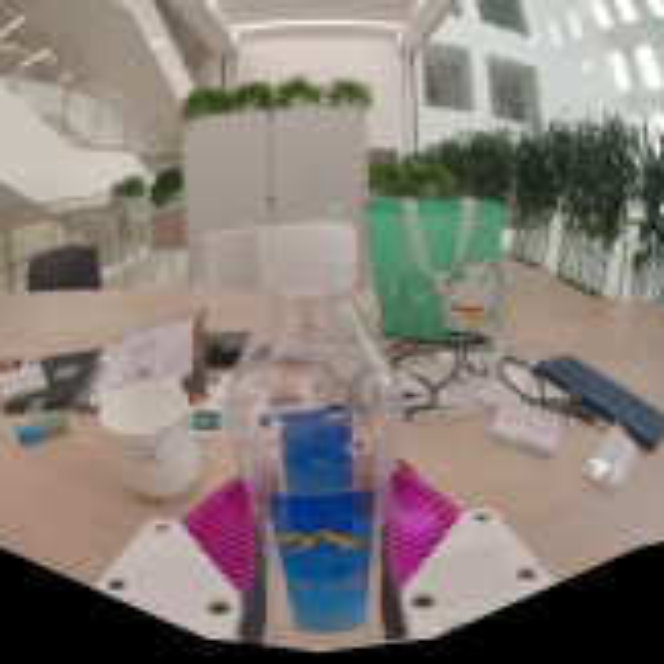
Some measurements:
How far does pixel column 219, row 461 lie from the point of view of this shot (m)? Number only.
0.35

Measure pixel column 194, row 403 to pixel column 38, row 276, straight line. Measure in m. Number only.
1.49

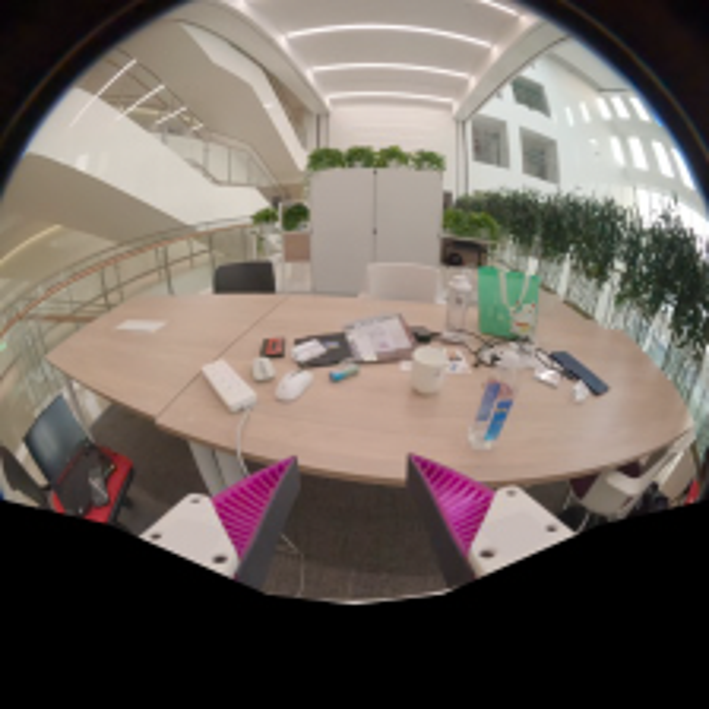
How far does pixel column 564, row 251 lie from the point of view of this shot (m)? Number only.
2.61

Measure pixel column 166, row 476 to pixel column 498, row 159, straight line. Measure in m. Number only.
8.59

